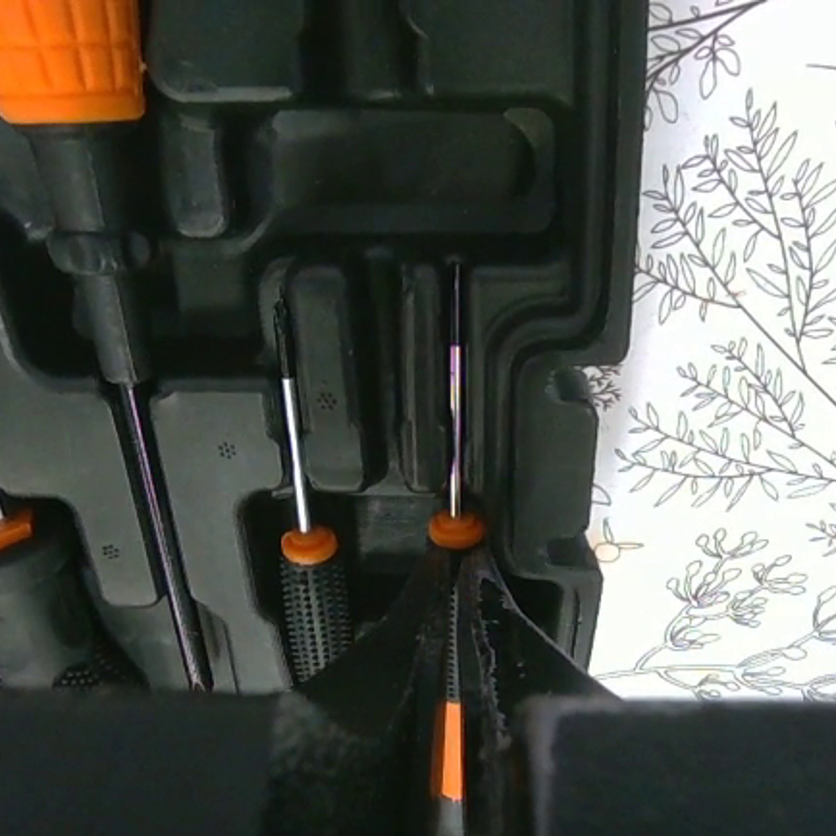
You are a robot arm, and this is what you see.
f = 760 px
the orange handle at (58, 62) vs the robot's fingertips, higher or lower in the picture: Higher.
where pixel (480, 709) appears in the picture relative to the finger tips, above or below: Below.
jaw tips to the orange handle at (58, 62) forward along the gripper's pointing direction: 27 millimeters.
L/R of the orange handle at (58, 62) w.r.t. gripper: Left.
